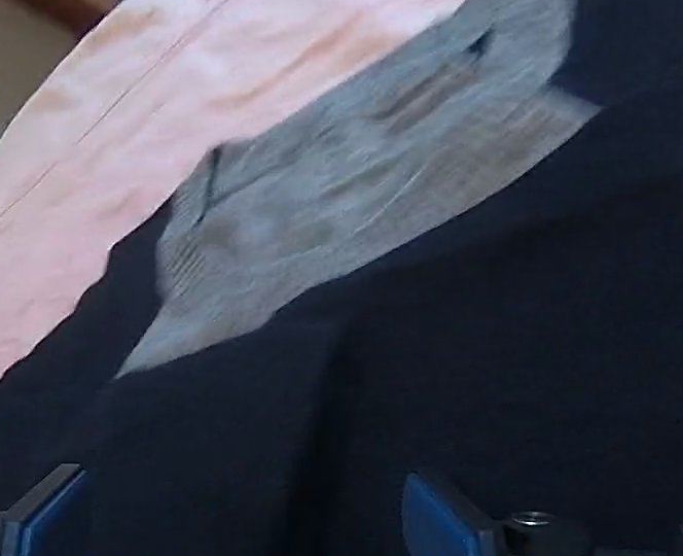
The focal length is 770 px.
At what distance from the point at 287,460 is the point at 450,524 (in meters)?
0.097

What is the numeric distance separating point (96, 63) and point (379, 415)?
0.489 m

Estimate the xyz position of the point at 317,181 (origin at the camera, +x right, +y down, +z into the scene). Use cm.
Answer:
(-0.8, -3.4, 26.9)

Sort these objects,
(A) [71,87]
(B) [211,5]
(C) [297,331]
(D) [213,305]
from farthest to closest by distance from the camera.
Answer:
(A) [71,87], (B) [211,5], (D) [213,305], (C) [297,331]

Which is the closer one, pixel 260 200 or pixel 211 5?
pixel 260 200

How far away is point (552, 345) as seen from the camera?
16.5 centimetres

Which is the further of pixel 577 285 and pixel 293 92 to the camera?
pixel 293 92

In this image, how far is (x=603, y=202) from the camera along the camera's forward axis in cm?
16.9

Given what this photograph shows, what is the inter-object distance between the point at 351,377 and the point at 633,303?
0.082 meters

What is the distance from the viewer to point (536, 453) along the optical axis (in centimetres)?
15.7

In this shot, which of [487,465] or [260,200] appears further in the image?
[260,200]

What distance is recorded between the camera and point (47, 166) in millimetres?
560

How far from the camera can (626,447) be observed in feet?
0.467

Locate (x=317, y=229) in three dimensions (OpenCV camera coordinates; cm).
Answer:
(-0.8, -1.6, 25.7)

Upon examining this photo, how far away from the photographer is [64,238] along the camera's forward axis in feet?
1.502

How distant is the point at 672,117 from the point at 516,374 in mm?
69

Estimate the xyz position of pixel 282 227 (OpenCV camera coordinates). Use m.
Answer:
(-0.021, -0.018, 0.273)

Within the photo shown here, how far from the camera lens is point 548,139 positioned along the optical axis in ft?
0.637

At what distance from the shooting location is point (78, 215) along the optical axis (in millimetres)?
458

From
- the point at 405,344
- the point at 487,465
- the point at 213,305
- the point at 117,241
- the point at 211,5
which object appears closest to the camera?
the point at 487,465

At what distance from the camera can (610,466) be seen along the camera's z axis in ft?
0.471

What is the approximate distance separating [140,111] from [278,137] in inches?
7.20

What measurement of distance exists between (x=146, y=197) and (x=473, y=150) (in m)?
0.222
